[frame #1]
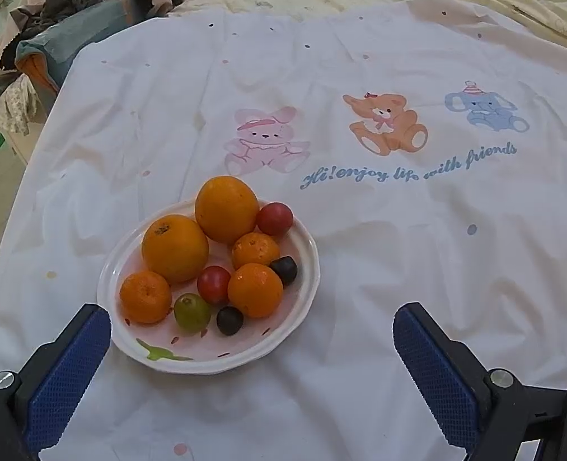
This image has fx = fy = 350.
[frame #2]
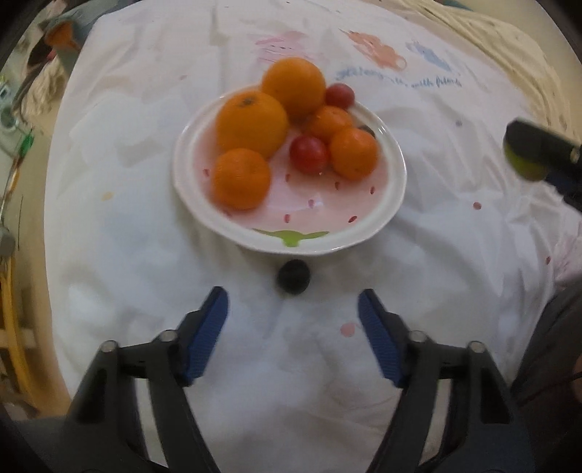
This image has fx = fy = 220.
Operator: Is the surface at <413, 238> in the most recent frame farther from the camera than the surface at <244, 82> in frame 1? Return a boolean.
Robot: False
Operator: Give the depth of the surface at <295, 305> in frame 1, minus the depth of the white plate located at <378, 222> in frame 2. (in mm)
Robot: 118 millimeters.
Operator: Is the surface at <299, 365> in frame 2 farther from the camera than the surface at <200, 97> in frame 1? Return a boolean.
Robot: False
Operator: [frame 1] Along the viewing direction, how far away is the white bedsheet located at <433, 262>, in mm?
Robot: ~278 millimeters.
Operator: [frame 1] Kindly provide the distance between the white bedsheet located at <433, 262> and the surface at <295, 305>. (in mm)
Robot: ~124 millimeters.
